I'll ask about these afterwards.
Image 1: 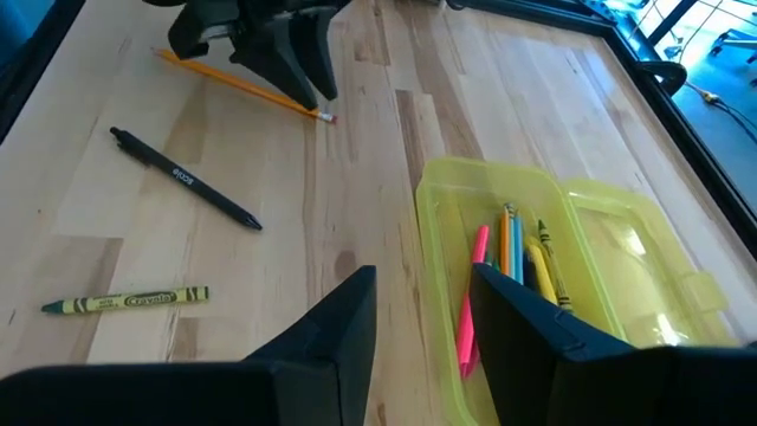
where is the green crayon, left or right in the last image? left
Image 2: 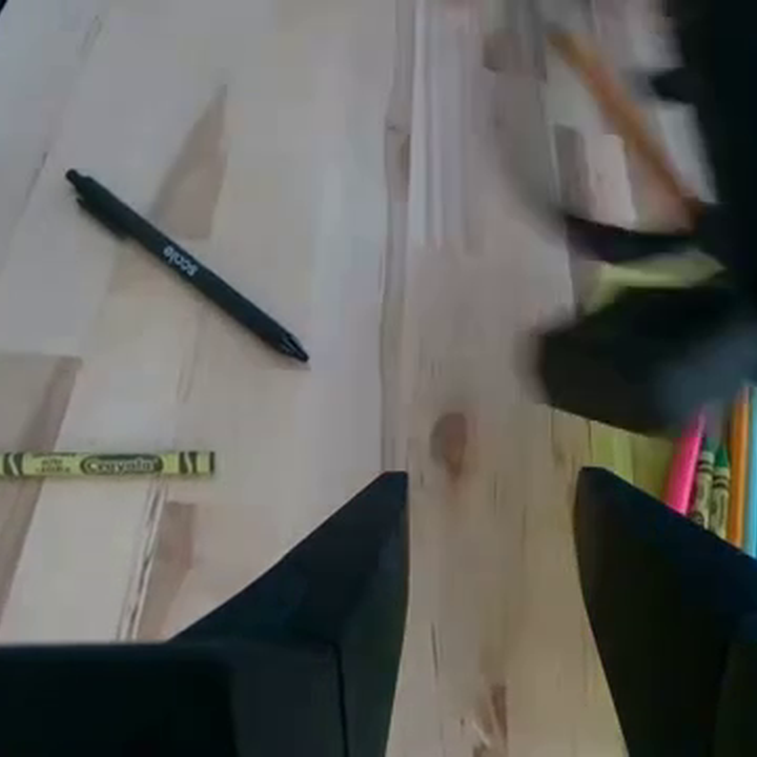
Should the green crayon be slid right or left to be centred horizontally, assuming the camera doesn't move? right
